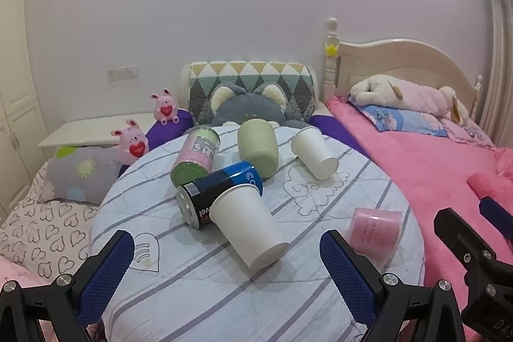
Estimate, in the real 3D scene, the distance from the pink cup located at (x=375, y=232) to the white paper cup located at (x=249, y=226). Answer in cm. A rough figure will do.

approx. 16 cm

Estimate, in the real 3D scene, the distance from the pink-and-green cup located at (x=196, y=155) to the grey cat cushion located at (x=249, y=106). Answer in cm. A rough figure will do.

approx. 71 cm

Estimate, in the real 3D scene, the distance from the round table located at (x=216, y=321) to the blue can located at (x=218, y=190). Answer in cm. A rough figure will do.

approx. 16 cm

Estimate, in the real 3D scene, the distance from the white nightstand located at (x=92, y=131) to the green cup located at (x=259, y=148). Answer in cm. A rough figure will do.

approx. 128 cm

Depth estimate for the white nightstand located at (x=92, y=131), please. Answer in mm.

approx. 1258 mm

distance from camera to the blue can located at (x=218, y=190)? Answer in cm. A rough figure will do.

approx. 29 cm

